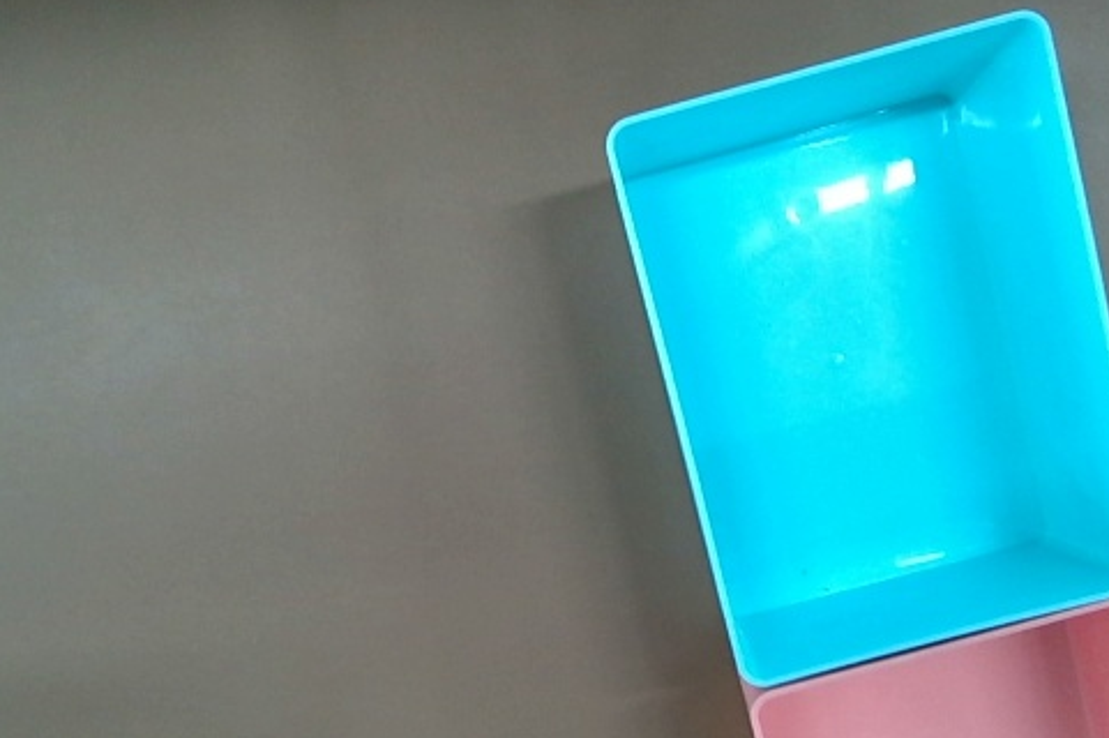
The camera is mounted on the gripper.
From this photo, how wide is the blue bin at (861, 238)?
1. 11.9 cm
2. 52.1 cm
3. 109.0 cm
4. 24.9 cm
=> 4
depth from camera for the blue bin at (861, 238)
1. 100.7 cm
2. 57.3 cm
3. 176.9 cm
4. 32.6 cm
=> 2
